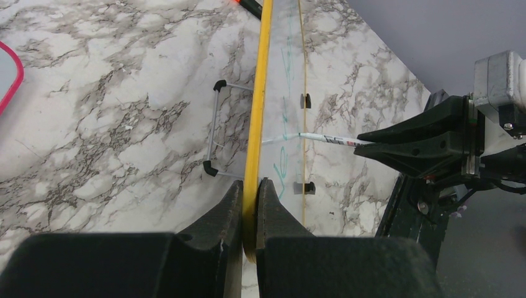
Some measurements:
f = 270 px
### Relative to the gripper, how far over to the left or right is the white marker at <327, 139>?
89 mm to the right

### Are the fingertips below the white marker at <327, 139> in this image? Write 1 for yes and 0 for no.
1

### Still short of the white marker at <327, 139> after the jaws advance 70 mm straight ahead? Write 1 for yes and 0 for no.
1

